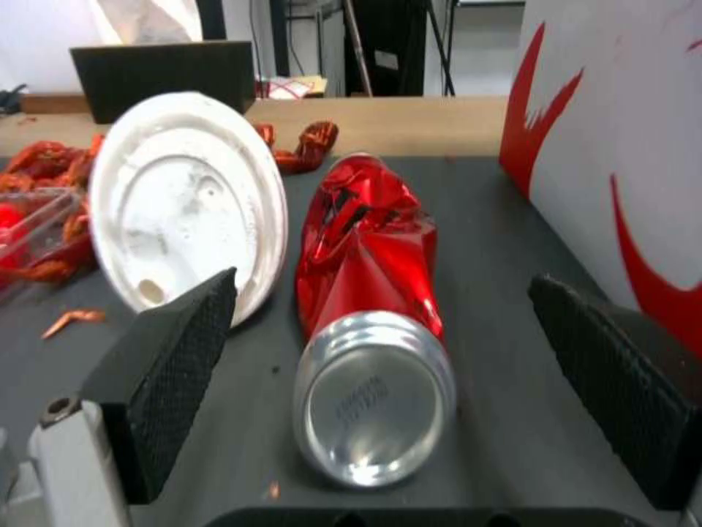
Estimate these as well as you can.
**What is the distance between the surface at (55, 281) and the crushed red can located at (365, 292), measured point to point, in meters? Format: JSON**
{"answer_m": 0.222}

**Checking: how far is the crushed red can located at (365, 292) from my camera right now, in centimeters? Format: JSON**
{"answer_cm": 12.2}

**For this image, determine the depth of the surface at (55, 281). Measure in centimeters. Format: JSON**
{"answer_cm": 22.7}

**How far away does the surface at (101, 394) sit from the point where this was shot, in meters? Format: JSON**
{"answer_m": 0.072}

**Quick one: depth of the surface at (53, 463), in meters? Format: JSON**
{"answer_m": 0.062}

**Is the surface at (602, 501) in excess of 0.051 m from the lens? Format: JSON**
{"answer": true}

